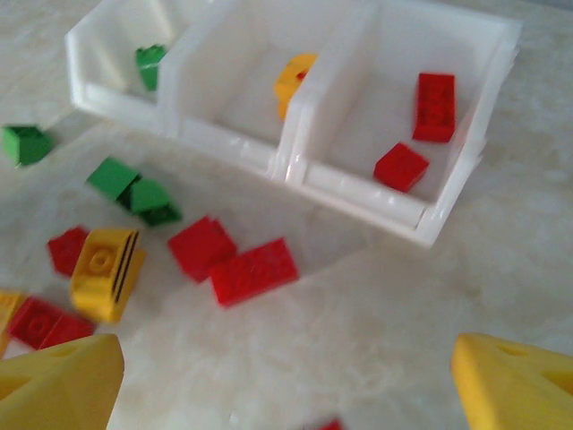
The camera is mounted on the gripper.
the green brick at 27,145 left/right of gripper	Left.
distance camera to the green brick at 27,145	34.4 centimetres.
